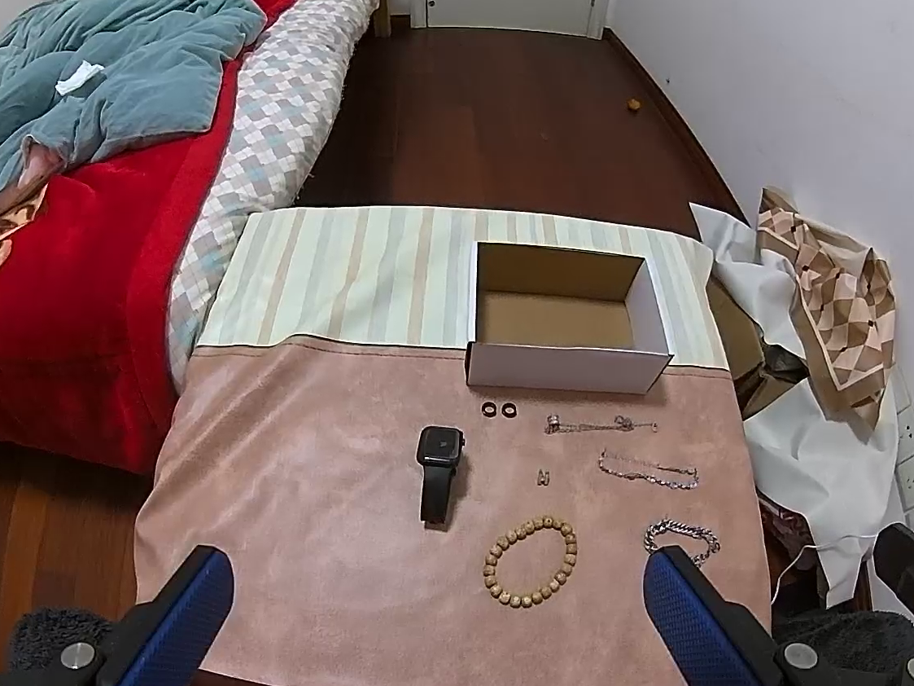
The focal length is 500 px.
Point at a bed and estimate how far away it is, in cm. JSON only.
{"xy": [26, 258], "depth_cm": 48.6}
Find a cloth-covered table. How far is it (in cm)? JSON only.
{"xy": [311, 503], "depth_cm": 40.9}
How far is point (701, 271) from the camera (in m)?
0.55
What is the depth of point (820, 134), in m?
0.74
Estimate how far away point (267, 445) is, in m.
0.43
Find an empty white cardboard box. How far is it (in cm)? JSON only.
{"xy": [567, 366], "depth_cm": 42.5}
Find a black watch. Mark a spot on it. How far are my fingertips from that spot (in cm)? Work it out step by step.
Where the fingertips would meet: at (435, 532), depth ≈ 13.1 cm
Black watch: at (439, 470), depth ≈ 37.8 cm
Ahead = object depth - fingertip depth = 37.8 - 13.1 = 24.7 cm
Right of the fingertips ≈ 0.2 cm
Down from the fingertips ≈ 1.7 cm
Straight-line distance = sqrt(ahead^2 + right^2 + down^2) = sqrt(24.7^2 + 0.2^2 + 1.7^2) = 24.8 cm
